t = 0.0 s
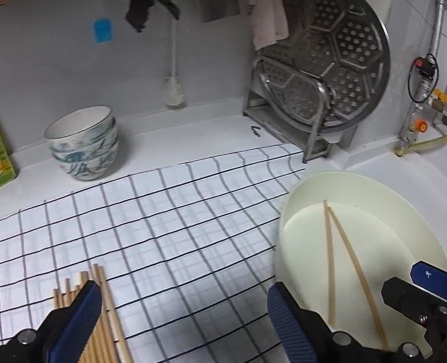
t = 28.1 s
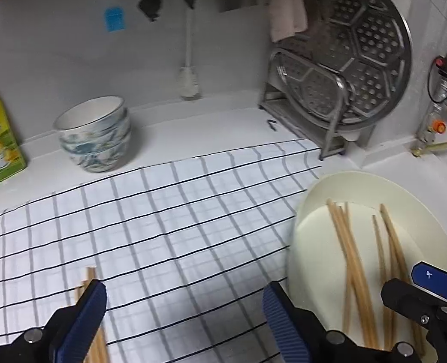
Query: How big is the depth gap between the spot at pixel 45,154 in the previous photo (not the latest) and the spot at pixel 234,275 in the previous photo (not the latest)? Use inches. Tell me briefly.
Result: 4.7 in, approximately.
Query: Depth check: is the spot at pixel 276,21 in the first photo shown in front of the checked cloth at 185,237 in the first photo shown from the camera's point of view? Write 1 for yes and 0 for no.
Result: 0
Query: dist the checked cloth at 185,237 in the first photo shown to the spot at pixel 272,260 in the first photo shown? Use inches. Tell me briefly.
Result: Around 4.8 in.
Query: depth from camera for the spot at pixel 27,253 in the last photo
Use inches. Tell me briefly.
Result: Approximately 10.6 in.
